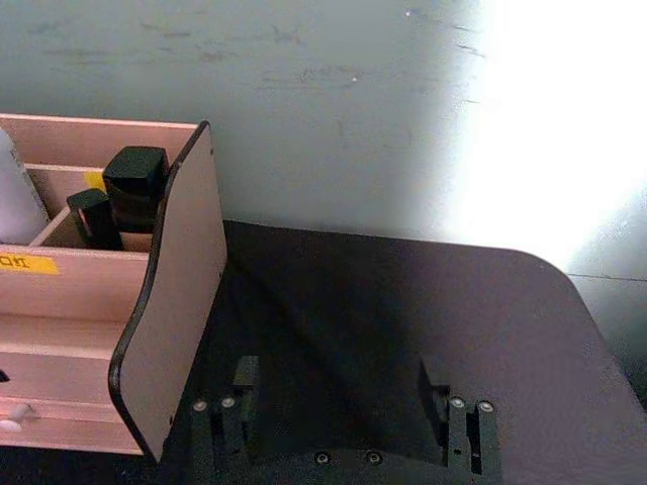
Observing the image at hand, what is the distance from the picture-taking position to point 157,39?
12.98 inches

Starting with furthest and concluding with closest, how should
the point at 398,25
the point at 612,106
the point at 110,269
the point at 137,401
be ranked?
the point at 612,106 → the point at 398,25 → the point at 110,269 → the point at 137,401

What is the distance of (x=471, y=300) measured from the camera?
35.5 centimetres

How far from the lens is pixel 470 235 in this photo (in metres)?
0.432

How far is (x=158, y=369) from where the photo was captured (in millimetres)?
231

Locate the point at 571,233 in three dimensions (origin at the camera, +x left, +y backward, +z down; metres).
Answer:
(-0.267, -0.422, -0.009)

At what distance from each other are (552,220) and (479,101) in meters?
0.161

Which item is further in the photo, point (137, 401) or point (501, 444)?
point (501, 444)

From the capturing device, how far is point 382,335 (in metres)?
0.318

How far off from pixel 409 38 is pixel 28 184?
0.291 m

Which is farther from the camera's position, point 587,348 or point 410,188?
point 410,188

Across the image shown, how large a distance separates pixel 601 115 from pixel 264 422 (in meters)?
0.369

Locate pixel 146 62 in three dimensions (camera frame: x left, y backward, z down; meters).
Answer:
(0.152, -0.342, -0.157)

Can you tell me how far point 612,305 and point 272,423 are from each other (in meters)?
0.465

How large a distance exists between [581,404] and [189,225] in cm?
30.7

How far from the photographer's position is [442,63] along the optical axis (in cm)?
32.3

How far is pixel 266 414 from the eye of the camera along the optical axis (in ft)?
0.870

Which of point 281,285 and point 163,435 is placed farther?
point 281,285

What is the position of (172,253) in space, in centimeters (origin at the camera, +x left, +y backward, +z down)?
(9.0, -24.1, 0.6)

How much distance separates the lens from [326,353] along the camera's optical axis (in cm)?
30.2

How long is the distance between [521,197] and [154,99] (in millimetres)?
366

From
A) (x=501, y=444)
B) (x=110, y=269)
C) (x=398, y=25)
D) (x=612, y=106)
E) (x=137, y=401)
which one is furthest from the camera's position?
(x=612, y=106)

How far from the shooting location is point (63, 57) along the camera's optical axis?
1.134 ft
